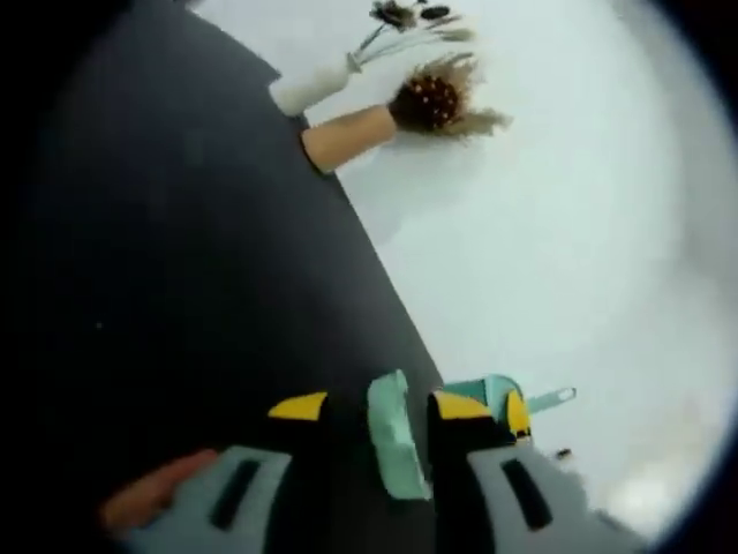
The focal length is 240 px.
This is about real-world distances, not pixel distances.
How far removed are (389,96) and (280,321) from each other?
490mm

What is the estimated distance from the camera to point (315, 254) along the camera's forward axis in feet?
0.739

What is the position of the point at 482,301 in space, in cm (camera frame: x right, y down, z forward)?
(27.8, 6.1, 61.7)

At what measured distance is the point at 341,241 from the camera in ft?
1.061

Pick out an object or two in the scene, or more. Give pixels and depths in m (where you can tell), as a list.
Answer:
- green dustpan handle (398, 434)
- white wall (554, 231): 0.520 m
- black tabletop (196, 300): 0.082 m
- white vase (309, 84): 0.257 m

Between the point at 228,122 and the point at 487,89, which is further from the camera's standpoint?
the point at 487,89

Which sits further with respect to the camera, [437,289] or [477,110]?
[437,289]

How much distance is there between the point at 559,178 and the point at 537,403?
539 millimetres

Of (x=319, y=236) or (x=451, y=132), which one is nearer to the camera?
(x=319, y=236)

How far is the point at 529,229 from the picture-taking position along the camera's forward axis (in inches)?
20.52

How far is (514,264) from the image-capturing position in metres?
0.567

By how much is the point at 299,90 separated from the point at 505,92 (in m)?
0.447

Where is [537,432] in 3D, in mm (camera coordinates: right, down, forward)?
(535, 518, 569)

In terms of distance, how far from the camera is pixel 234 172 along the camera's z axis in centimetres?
13.7

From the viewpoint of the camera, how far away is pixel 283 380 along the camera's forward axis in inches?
4.56

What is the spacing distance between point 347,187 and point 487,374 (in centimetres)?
74.8

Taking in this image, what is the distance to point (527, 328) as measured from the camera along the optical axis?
666 mm

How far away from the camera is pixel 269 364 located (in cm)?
11.2
